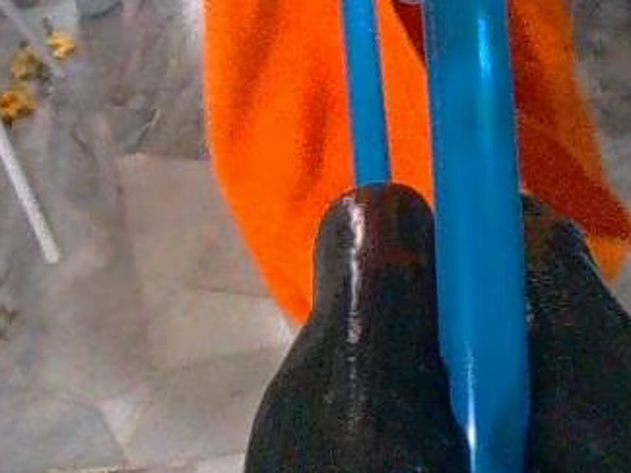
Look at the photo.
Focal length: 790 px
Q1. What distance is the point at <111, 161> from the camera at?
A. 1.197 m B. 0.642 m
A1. A

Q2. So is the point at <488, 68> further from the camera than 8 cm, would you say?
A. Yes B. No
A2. B

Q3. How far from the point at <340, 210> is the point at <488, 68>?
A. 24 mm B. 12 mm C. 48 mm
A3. A

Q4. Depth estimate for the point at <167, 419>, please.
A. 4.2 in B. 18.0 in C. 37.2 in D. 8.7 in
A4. C

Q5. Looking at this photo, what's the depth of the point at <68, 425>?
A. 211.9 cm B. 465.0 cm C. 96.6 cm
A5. C

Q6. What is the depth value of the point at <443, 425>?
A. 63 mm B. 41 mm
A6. A

